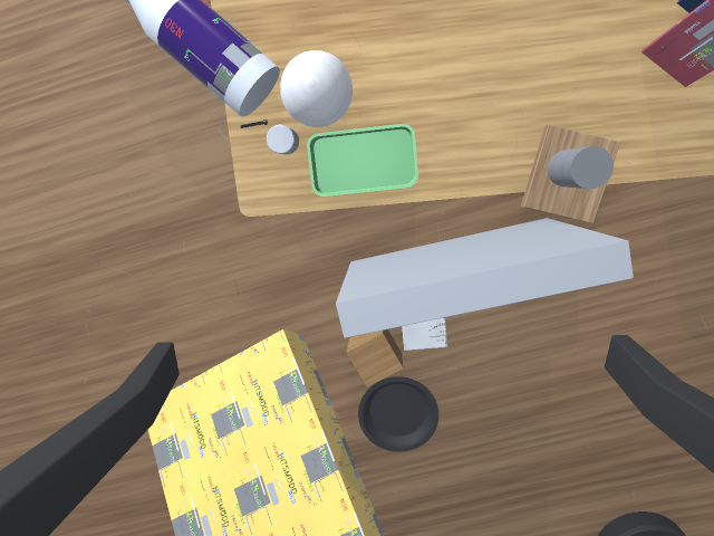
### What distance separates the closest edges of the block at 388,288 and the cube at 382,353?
1.5 inches

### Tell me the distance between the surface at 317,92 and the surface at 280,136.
2.2 inches

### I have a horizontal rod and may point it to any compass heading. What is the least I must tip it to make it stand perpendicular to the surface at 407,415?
90 degrees

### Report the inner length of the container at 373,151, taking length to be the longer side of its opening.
3.3 inches

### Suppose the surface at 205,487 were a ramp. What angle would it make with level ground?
30 degrees

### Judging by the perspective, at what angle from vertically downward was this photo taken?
12 degrees

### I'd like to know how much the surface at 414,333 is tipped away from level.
0 degrees

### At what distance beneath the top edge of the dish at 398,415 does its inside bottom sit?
0.4 inches

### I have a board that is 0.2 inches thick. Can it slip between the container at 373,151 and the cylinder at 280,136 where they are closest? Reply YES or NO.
YES

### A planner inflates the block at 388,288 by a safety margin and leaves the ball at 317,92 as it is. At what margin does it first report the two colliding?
4.6 inches

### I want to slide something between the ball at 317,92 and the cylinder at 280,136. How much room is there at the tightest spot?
0.3 inches

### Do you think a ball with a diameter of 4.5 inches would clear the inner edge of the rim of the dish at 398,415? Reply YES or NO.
NO

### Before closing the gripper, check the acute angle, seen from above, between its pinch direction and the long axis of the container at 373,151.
5 degrees

